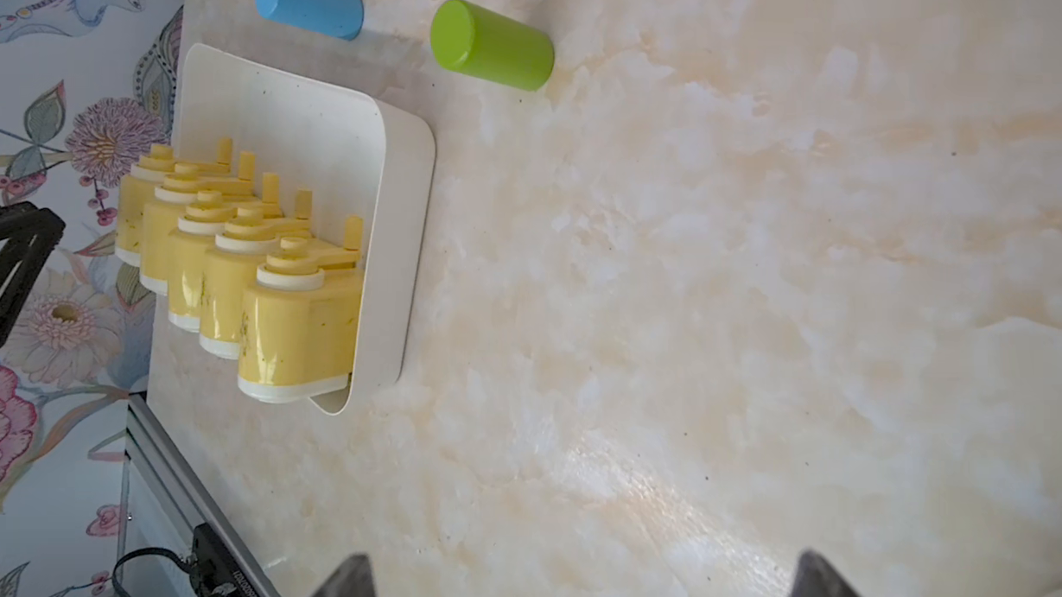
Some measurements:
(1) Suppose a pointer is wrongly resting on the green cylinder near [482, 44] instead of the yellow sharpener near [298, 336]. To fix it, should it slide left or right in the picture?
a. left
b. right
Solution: a. left
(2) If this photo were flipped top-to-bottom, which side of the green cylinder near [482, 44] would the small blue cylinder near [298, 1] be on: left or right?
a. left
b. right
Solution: a. left
